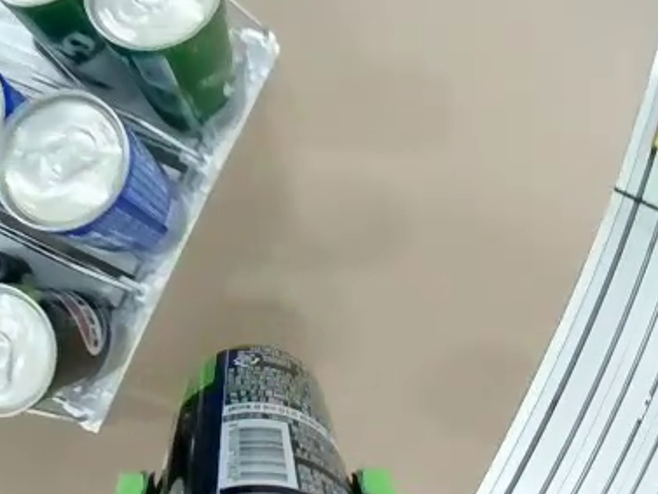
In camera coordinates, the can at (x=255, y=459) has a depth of 0.122 metres.
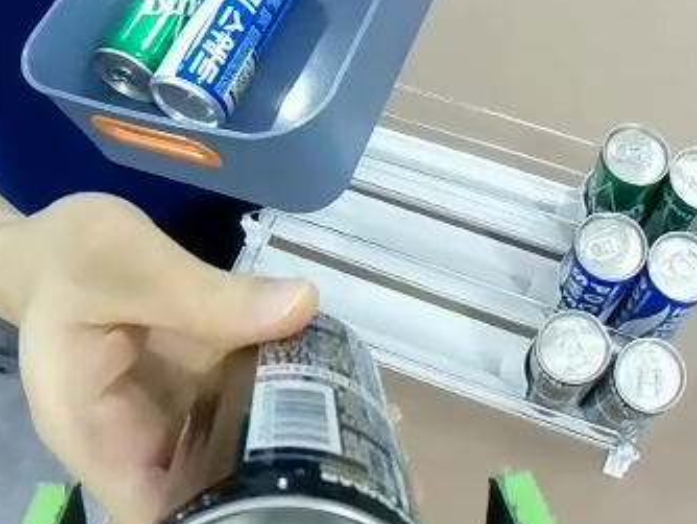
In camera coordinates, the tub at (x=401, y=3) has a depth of 0.408 metres.
